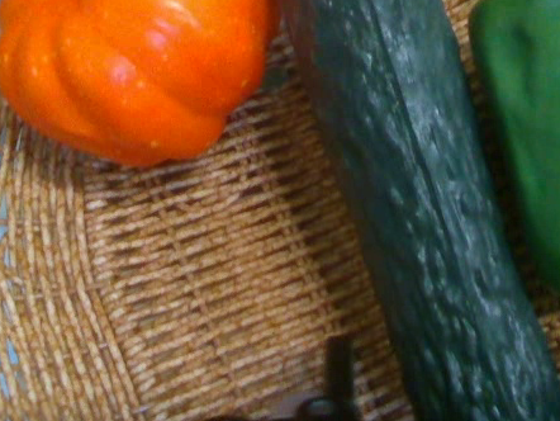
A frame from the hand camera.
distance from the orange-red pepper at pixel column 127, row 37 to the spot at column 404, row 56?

distance from the orange-red pepper at pixel column 127, row 37 to the spot at column 404, row 56 is roughly 2.6 inches

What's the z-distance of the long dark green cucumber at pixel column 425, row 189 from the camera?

The camera is separated from the long dark green cucumber at pixel column 425, row 189 by 6.7 inches.

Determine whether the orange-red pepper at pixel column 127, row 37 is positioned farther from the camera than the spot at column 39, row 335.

no

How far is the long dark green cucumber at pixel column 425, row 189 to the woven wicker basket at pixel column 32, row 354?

The 3D distance between the long dark green cucumber at pixel column 425, row 189 and the woven wicker basket at pixel column 32, row 354 comes to 4.9 inches.

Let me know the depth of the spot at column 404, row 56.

In this image, the depth of the spot at column 404, row 56 is roughly 6.8 inches.

